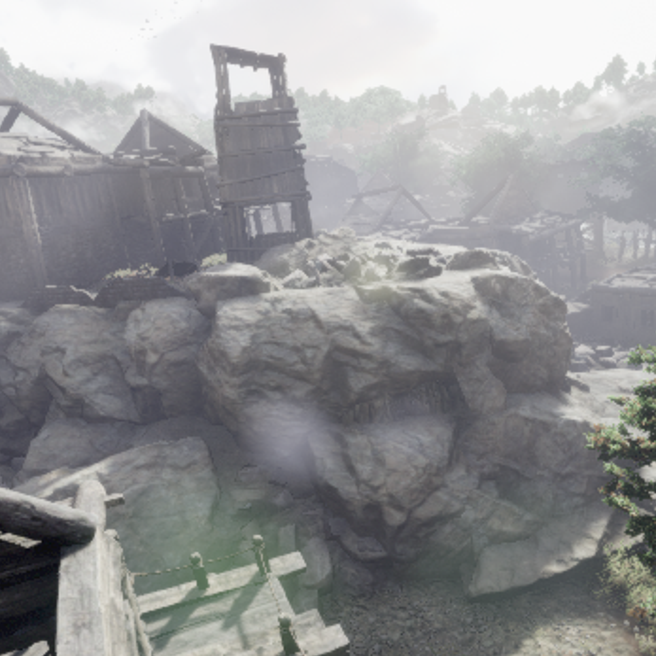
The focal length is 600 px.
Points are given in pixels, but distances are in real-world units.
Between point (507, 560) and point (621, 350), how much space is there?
17.1m

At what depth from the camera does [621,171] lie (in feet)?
151

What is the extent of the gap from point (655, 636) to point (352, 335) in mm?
9783

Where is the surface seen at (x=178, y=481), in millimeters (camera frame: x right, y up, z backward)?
(-3875, -3996, -15711)

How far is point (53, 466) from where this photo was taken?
18.1 metres

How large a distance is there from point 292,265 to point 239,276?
442cm

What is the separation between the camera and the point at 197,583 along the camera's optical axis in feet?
35.1

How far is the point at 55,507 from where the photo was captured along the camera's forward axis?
6.85 m

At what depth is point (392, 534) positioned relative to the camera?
14213mm

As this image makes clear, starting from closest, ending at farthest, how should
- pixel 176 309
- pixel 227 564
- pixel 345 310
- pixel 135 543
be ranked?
pixel 135 543 → pixel 227 564 → pixel 345 310 → pixel 176 309

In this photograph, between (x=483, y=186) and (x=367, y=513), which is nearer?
(x=367, y=513)

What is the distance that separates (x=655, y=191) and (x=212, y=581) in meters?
46.0

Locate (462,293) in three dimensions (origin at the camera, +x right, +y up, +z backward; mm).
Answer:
(3753, 936, -16827)

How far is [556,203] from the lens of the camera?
197ft

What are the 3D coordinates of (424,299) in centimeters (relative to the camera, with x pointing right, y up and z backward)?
(270, 78, -1686)

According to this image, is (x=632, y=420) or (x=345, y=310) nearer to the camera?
(x=632, y=420)

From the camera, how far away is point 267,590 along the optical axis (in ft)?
35.1

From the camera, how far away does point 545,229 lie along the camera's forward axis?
136ft

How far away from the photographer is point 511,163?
55.3 m

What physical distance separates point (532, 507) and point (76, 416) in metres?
14.2

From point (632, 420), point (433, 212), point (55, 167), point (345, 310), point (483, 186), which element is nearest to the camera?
point (632, 420)

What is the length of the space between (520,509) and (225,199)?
56.7 feet

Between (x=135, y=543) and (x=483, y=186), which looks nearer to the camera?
(x=135, y=543)
